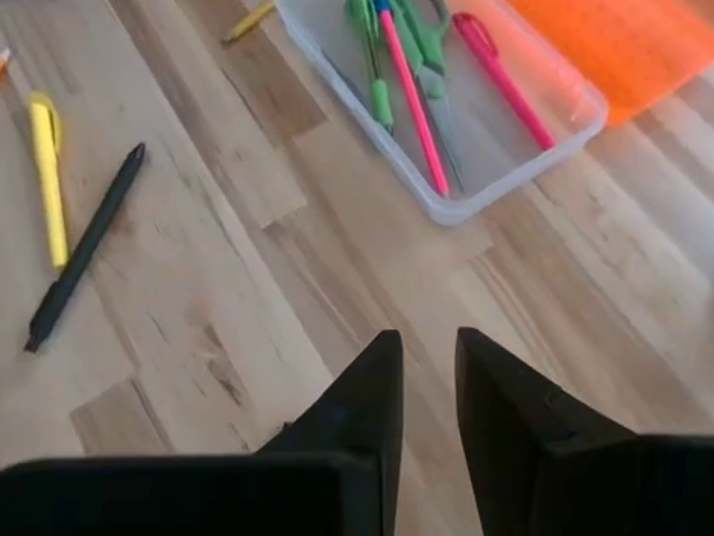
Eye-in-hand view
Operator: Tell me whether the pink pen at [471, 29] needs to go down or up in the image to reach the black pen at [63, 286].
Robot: Down.
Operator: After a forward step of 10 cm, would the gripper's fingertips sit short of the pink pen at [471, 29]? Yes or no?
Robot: Yes.
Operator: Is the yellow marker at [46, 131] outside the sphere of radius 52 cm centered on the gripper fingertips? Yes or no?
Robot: No.
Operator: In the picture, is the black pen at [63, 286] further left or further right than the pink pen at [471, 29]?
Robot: Left.
